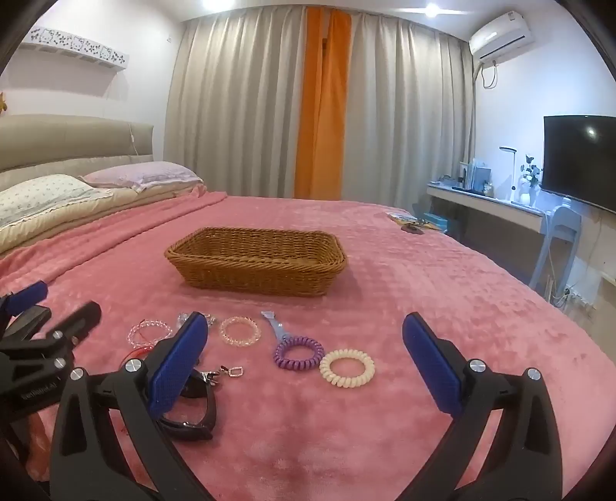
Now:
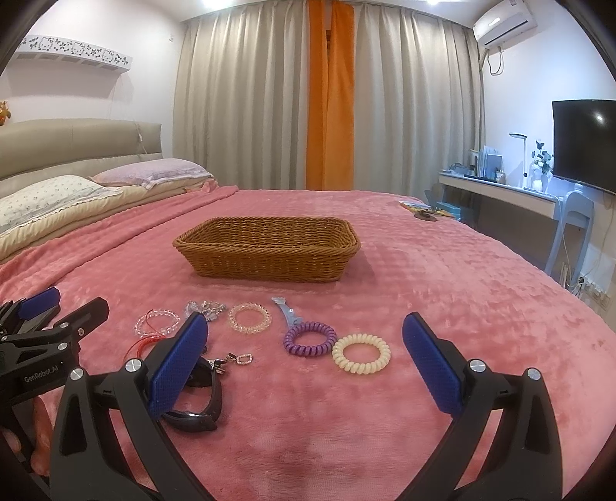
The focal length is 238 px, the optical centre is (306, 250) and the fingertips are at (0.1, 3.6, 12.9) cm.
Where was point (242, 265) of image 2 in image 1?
[232, 278]
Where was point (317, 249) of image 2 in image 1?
[306, 265]
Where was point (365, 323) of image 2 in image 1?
[352, 338]
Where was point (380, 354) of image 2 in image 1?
[365, 369]
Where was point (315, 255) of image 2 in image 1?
[303, 271]
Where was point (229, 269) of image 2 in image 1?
[219, 281]
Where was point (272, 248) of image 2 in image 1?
[261, 263]
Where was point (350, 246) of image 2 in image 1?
[338, 263]
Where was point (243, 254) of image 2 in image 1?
[233, 267]
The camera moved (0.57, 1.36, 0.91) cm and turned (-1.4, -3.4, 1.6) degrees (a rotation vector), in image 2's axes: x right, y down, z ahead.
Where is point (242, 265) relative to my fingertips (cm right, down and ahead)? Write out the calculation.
Match in image 1: (232, 278)
Lens distortion: small
Without the rotation = (232, 278) rotated by (1.4, 3.4, -1.6) degrees = (248, 274)
Shift in y = 274 - 265 = 9 px, too small to triangulate
Estimated depth ≈ 34.3 cm
Right of the camera ≈ -9.5 cm
Down from the camera ≈ 2.2 cm
Offset = (right, down, depth) - fingertips = (-9.5, 2.2, 34.3) - (0.1, 3.6, 12.9) = (-9.6, -1.4, 21.4) cm
Between the fingers? no
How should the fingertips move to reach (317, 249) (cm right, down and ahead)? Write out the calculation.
Match in image 1: (306, 265)
Lens distortion: small
Without the rotation = (306, 265) rotated by (1.4, 3.4, -1.6) degrees = (320, 259)
Shift in y = 259 - 249 = 10 px
Pixels from centre = 259 - 250 = 9 px
Depth = (focal length × move down - pixels from centre × move ahead) / shift = (238 × 1.36 - 9 × 0.91) / 10 = (323.68 - 8.19) / 10 = 315.49 / 10 = 31.5 cm
Right of the camera = (x - centre x) × depth / focal length = (317 - 306) × 31.5 / 238 = 1.5 cm
Down from the camera = (y - centre y) × depth / focal length = (249 - 250) × 31.5 / 238 = -0.1 cm
Offset = (right, down, depth) - fingertips = (1.5, -0.1, 31.5) - (0.1, 3.6, 12.9) = (1.4, -3.7, 18.6) cm
Between the fingers? no
